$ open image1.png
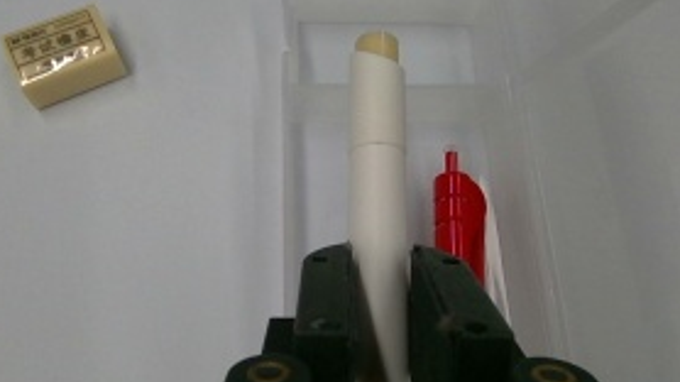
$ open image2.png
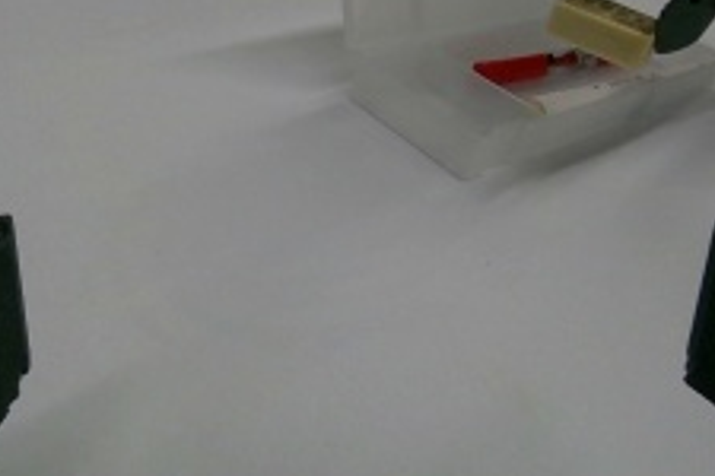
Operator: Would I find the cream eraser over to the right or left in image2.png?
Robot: right
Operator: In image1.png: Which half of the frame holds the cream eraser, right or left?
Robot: left
